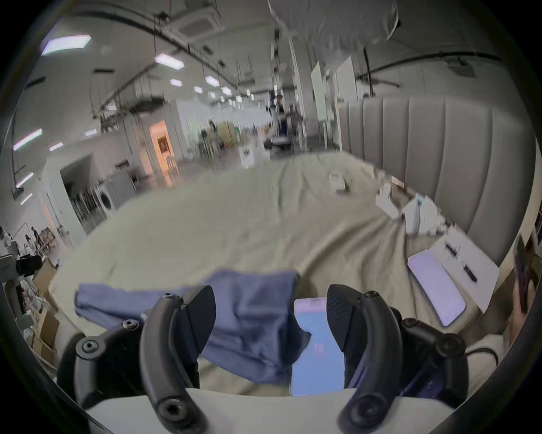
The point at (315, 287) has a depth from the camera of 0.251 meters.
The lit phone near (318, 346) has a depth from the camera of 0.164 meters.
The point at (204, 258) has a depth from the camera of 0.356 meters.
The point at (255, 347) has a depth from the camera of 0.176 meters.
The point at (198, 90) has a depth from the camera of 5.288 meters.
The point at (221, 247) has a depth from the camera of 0.382 meters.
